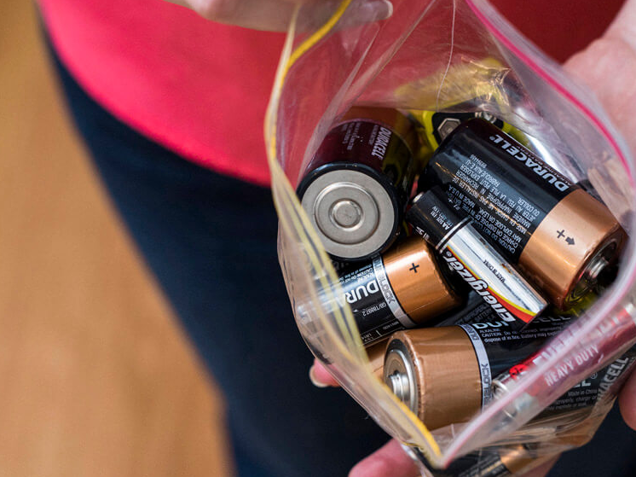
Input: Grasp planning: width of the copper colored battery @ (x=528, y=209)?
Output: Looks like 2.9 cm.
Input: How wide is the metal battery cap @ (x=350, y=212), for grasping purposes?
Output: Close to 2.9 cm.
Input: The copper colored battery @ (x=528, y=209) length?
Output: Around 6.2 cm, longest side.
